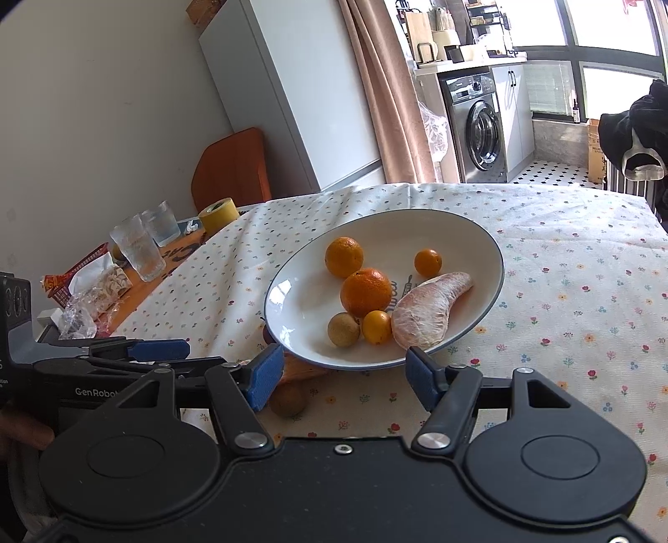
Q1. need distance the yellow tape roll seen at (218,215) to the peeled pomelo wedge seen at (430,310)
In mm, please.
A1. I get 496mm.

Q2. Between the white oval plate seen at (292,293) and the snack basket seen at (84,276), what's closest to the camera?
A2. The white oval plate is in front.

Q3. I need to know if the yellow tape roll seen at (218,215) is closer than 1300mm to the camera.
A3. yes

Q4. Guess how far the peeled pomelo wedge seen at (430,310) is from the lens. In mm, please.
A4. 220mm or so.

